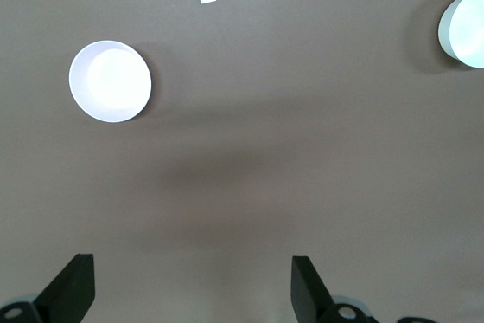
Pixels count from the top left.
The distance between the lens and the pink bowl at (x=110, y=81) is 528 mm.
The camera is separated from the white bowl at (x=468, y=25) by 470 mm.
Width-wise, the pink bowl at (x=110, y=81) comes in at 123 mm.
